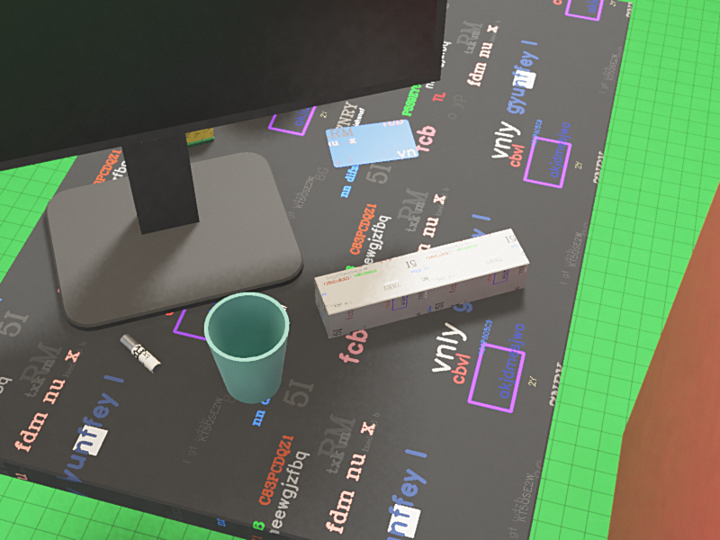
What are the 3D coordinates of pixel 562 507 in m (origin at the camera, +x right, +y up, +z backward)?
(0.342, -0.402, -1.880)

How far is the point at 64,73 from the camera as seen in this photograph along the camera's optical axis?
855 millimetres

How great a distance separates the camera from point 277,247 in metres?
1.03

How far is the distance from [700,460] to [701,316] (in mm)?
260

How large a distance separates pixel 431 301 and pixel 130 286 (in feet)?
0.89

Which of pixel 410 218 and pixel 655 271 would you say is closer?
pixel 410 218

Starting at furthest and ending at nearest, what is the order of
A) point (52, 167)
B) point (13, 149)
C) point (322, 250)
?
point (52, 167) > point (322, 250) > point (13, 149)

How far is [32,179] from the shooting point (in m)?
2.34

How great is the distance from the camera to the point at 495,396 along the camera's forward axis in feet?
3.08

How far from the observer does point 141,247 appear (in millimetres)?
1024

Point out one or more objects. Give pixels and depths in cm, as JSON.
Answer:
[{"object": "box", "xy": [420, 283], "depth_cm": 96.8}, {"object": "card", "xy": [371, 143], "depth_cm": 112.4}]

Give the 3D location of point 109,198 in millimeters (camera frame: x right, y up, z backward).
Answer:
(-240, 68, -1062)

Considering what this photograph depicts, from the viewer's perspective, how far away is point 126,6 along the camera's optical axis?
2.708ft

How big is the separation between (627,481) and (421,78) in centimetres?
97.9

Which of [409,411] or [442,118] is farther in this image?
[442,118]

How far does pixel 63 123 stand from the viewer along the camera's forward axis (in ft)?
2.93

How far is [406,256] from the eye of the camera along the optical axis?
0.99 metres

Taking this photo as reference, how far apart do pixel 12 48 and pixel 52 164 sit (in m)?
1.59
